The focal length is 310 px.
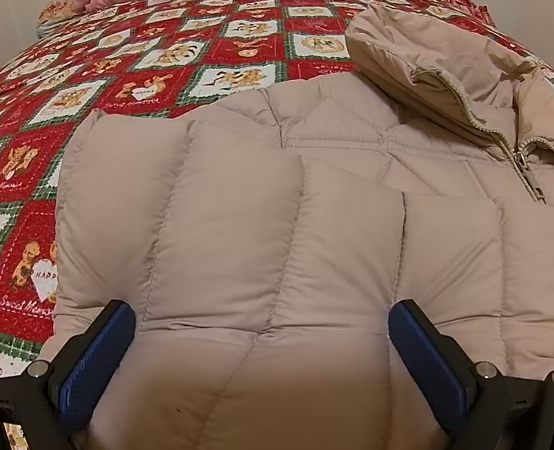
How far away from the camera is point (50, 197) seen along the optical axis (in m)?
0.17

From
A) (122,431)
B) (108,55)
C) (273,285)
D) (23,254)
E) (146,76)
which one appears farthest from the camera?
(108,55)

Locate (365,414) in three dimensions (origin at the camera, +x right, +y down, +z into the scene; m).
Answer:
(0.027, 0.056, 0.077)

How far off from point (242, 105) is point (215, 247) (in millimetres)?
113

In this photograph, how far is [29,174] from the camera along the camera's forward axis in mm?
182

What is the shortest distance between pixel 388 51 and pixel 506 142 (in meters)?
0.10

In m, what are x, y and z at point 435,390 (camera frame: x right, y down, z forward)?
(0.043, 0.045, 0.067)

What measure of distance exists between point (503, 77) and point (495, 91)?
2.7cm

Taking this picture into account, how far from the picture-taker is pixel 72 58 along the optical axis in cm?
41.5

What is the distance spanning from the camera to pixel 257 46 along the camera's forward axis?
0.31 metres

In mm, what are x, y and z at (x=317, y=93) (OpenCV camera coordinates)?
(27, -83, 184)

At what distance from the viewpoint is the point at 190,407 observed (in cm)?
7.8

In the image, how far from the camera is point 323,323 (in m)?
0.10

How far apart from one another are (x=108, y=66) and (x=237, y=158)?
328 millimetres

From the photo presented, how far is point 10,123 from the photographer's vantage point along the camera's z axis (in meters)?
0.24

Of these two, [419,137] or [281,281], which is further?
[419,137]

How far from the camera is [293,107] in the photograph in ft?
0.57

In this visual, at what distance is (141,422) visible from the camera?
69 millimetres

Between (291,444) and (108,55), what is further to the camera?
(108,55)

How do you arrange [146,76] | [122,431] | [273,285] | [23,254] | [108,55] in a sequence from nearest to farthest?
[122,431] < [273,285] < [23,254] < [146,76] < [108,55]

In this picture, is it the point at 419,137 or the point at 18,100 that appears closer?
the point at 419,137

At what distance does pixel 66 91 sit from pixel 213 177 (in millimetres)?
299

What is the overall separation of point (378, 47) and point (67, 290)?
0.678 feet
